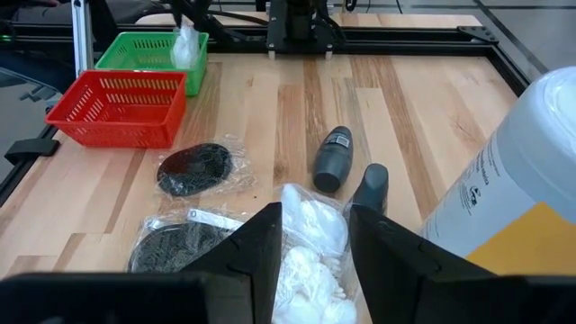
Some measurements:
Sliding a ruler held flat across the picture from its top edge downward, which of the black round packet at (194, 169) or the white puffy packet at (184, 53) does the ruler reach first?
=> The white puffy packet
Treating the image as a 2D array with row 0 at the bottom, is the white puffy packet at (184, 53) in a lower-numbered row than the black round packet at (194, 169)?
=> No
